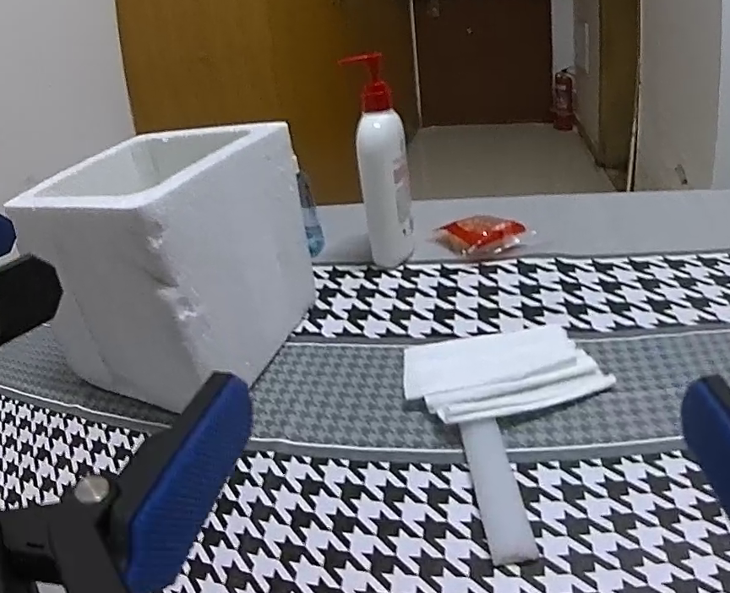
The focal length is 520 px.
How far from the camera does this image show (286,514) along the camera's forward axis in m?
0.274

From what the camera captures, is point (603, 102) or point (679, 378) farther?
point (603, 102)

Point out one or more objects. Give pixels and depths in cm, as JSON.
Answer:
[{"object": "foam box", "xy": [170, 263], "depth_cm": 28.6}, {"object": "tablecloth", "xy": [381, 415], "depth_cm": 33.3}]

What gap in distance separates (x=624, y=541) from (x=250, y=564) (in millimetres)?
192

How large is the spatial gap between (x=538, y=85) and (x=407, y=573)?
392.5 centimetres

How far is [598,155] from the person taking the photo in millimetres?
2756

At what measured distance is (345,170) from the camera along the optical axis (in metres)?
2.162

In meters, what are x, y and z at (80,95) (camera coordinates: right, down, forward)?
(-0.918, -0.571, 1.353)

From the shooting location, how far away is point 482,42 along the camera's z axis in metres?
3.449

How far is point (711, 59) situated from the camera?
1059mm

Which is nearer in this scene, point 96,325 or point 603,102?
point 96,325

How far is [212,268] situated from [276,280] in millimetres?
80

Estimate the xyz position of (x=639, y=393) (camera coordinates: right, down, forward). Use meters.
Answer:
(0.175, 0.068, 0.300)

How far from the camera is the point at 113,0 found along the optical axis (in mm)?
1398

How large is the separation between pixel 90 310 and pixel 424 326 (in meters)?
0.256

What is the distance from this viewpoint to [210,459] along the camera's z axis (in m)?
0.099

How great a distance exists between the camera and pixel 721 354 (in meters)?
0.308

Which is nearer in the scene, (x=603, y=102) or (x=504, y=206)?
(x=504, y=206)
